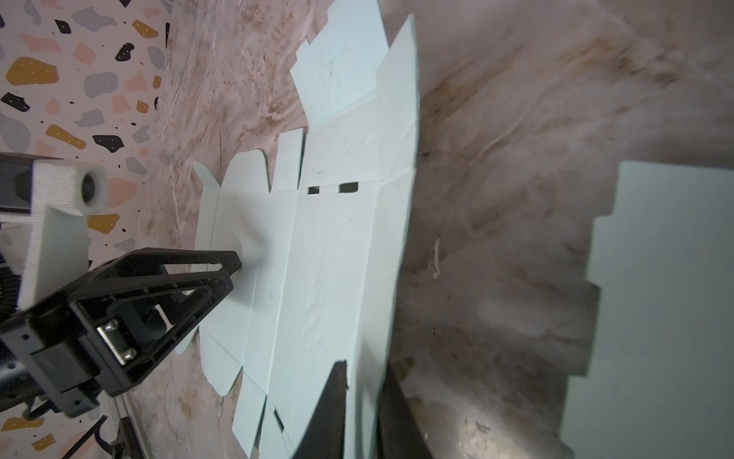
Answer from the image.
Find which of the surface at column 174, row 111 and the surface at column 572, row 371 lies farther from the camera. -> the surface at column 174, row 111
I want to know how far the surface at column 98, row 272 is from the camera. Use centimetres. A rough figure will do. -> about 18cm
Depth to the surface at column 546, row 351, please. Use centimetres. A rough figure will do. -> about 10cm
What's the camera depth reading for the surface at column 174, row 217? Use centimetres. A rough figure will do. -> about 37cm
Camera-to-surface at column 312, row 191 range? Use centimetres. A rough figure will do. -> about 18cm
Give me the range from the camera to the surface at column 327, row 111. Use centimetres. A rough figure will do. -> about 18cm
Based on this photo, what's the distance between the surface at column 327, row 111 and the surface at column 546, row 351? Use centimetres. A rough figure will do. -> about 17cm
